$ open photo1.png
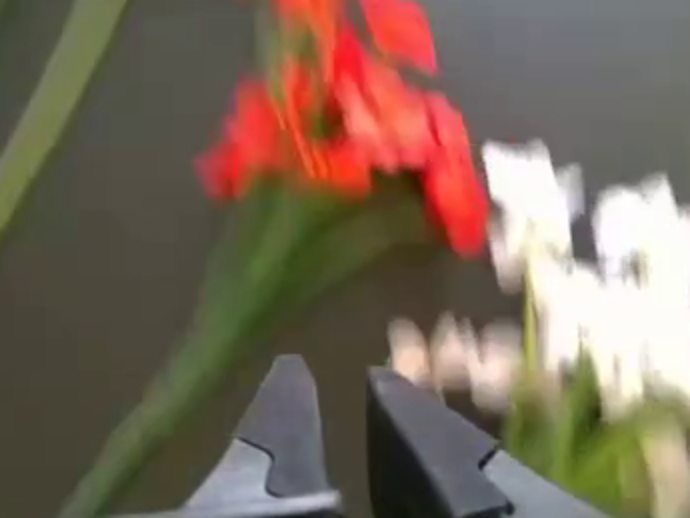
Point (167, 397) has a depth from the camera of 12 inches.
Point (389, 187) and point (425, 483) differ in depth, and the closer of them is point (425, 483).
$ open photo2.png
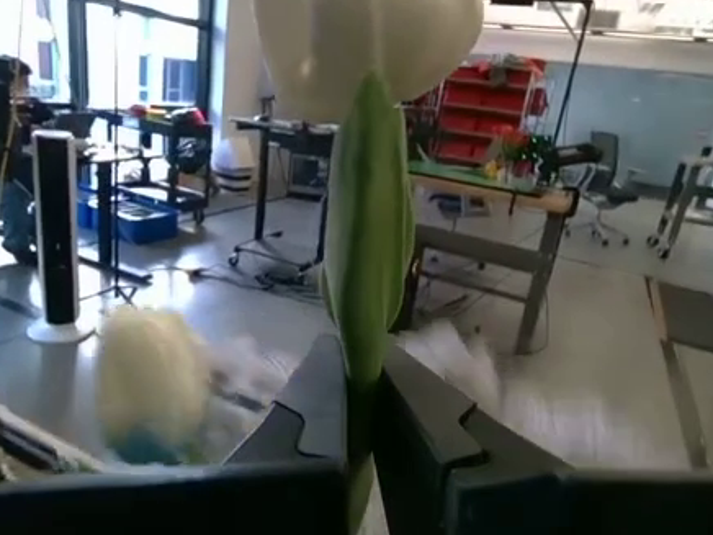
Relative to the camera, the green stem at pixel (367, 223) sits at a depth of 3 inches.
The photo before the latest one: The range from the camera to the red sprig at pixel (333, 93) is 10 inches.
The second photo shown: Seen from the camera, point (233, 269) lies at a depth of 151 inches.
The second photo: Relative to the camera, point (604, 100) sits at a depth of 199 inches.
